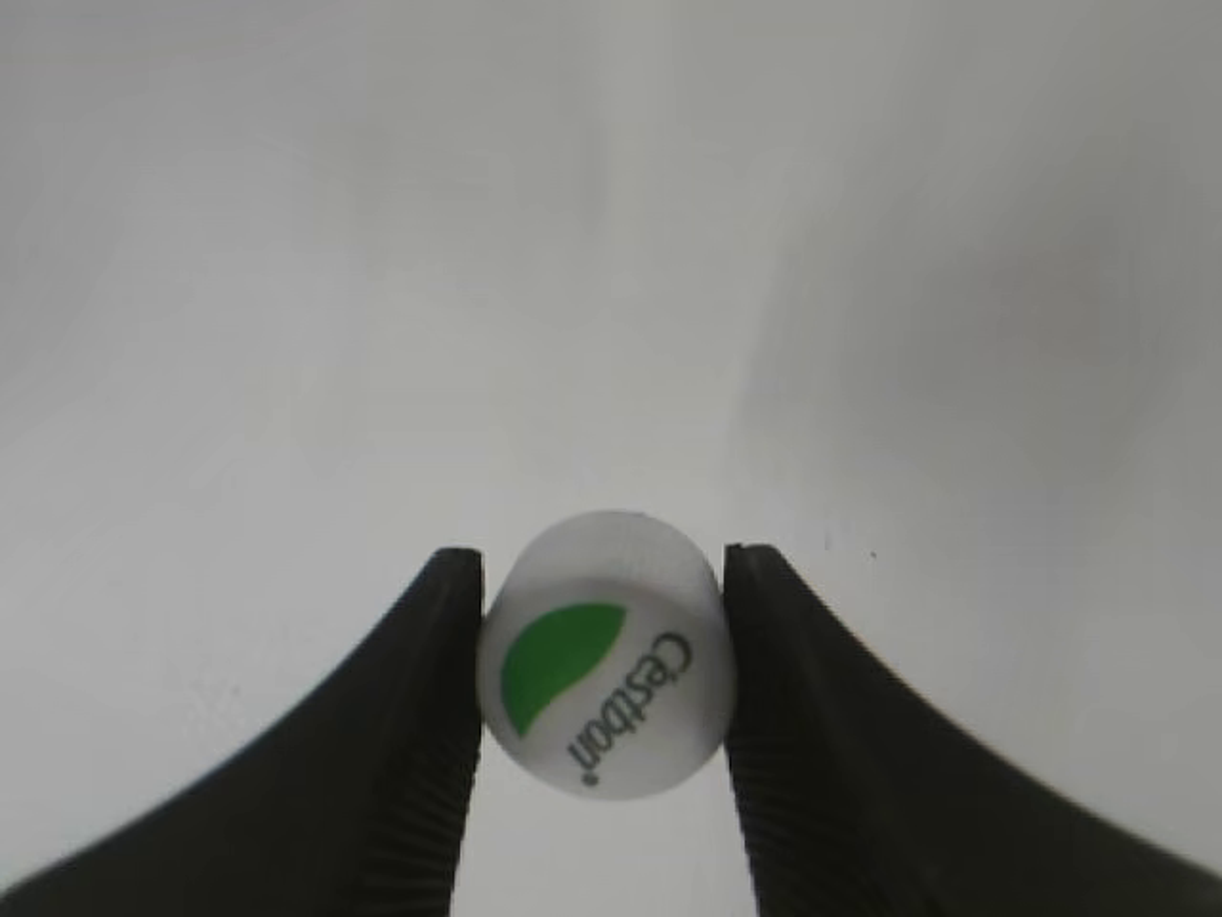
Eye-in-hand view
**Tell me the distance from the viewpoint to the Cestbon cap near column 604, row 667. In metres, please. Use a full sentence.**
The Cestbon cap near column 604, row 667 lies at roughly 0.106 metres from the camera.

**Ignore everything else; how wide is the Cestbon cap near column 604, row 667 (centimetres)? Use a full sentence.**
A grasp on the Cestbon cap near column 604, row 667 requires a jaw opening of about 2.9 centimetres.

